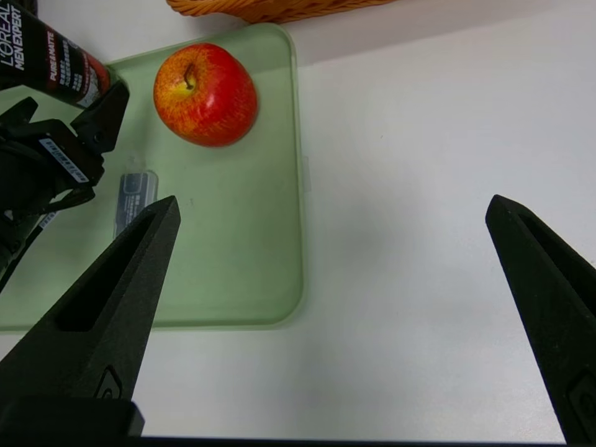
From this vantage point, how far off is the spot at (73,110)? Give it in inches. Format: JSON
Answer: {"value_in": 17.0}
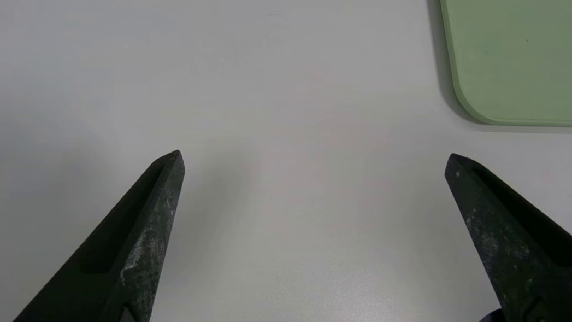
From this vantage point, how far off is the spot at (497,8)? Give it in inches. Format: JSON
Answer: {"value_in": 12.9}
